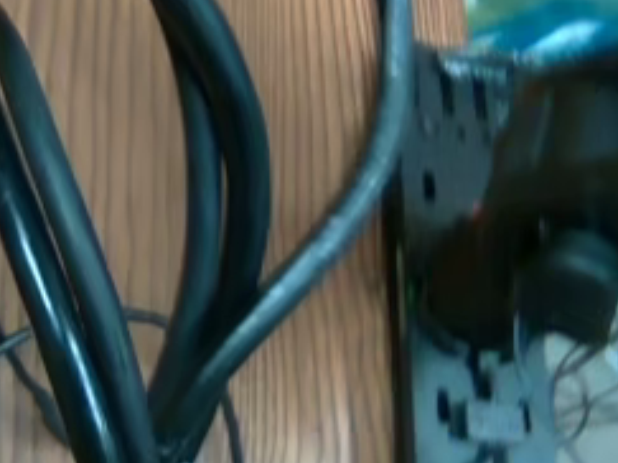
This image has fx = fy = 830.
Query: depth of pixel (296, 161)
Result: 0.438 m.
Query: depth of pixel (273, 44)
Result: 0.463 m.
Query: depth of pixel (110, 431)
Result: 0.081 m.
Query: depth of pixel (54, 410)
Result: 0.342 m.
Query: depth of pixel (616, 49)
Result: 0.308 m.
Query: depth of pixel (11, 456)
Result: 0.328 m.
